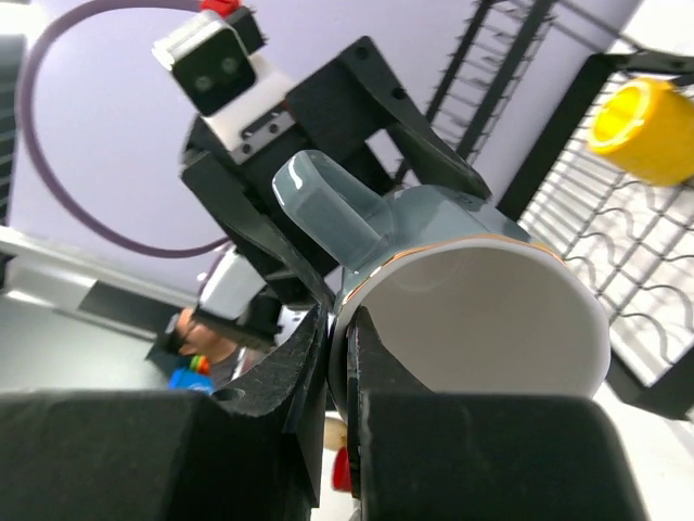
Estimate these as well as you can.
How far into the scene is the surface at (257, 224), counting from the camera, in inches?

Approx. 8.7 in.

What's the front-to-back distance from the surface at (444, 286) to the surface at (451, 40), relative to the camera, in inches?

Approx. 20.0 in.

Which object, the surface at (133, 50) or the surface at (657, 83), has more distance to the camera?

The surface at (133, 50).

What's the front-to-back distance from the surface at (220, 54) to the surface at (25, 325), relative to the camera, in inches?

Approx. 109.7 in.

